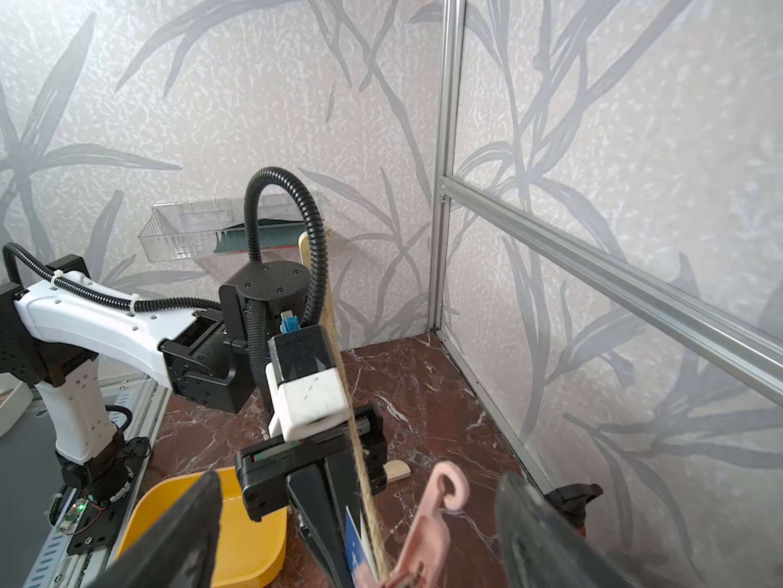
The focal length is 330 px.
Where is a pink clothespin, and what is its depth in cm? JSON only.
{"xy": [434, 540], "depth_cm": 11.3}
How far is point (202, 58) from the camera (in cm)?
60.4
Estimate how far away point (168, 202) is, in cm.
70.6
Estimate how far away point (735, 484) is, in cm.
33.0
